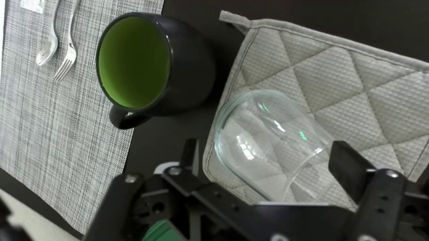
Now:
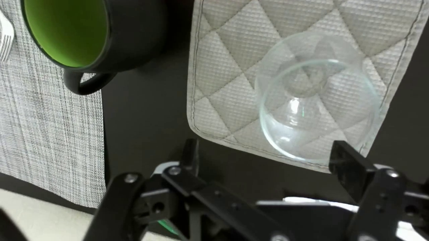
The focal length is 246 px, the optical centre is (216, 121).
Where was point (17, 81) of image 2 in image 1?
[63, 99]
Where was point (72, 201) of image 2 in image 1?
[72, 225]
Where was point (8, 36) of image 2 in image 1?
[70, 61]
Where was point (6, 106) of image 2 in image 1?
[44, 119]
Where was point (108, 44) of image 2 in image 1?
[162, 94]
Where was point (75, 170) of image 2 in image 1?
[85, 194]
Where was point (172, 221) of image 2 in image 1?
on the gripper
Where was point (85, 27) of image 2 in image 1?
[142, 72]
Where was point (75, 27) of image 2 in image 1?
[133, 71]
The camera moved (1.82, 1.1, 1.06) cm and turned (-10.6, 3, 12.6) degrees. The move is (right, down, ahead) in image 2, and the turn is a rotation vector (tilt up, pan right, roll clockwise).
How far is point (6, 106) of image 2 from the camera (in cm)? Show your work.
In image 1: (44, 119)
Lens distortion: small
Corrected for the turn = (44, 119) rotated by (10.6, -3, -12.6) degrees = (22, 113)
Parallax in x = 22 - 6 = 16 px
Pixels from centre = 22 - 216 = -194 px
Depth = (focal length · move right - pixels from centre · move ahead) / parallax = (246 · 1.82 - (-194) · 1.06) / 16 = (447.72 - (-205.64)) / 16 = 653.36 / 16 = 40.8 cm
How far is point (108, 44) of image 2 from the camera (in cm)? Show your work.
In image 1: (162, 94)
Lens distortion: small
Corrected for the turn = (162, 94) rotated by (10.6, -3, -12.6) degrees = (136, 61)
Parallax in x = 136 - 108 = 28 px
Pixels from centre = 136 - 216 = -80 px
Depth = (focal length · move right - pixels from centre · move ahead) / parallax = (246 · 1.82 - (-80) · 1.06) / 28 = (447.72 - (-84.8)) / 28 = 532.52 / 28 = 19.0 cm
